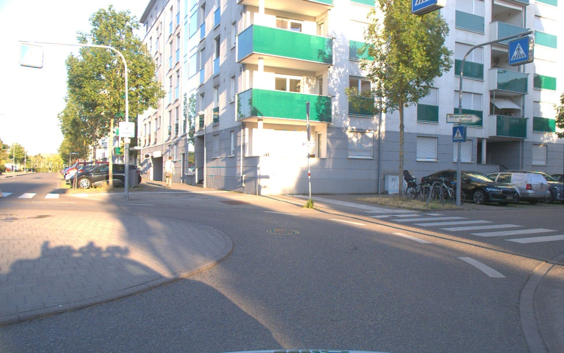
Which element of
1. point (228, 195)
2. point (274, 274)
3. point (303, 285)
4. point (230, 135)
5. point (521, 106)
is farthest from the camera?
point (521, 106)

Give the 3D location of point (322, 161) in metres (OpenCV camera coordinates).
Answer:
(1.86, -0.59, 24.34)

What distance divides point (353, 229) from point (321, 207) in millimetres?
6119

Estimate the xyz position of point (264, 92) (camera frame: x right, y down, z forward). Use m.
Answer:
(-1.16, -3.98, 24.40)

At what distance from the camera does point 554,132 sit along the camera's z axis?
33.8 m

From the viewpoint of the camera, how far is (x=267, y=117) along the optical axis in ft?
72.9

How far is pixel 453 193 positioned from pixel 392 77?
5808 millimetres

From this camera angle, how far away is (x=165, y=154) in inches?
1679

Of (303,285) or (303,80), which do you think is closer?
(303,285)

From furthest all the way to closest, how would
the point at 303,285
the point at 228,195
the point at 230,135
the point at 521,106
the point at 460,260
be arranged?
the point at 521,106 > the point at 230,135 > the point at 228,195 > the point at 460,260 > the point at 303,285

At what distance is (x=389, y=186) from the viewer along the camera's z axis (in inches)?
1026

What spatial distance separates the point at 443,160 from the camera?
28.5 metres

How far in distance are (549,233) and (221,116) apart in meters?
19.0

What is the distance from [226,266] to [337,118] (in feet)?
59.2

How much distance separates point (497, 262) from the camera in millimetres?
8422

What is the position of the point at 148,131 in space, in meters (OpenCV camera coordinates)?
(-14.75, -4.25, 50.72)

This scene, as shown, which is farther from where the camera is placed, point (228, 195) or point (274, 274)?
point (228, 195)

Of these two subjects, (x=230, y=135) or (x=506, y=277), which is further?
(x=230, y=135)

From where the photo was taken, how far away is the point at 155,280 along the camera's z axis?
21.2 feet

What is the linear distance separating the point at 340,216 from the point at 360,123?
1040 centimetres

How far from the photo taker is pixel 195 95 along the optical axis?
35.4 metres

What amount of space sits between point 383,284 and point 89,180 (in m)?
25.9

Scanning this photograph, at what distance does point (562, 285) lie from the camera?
22.5 ft
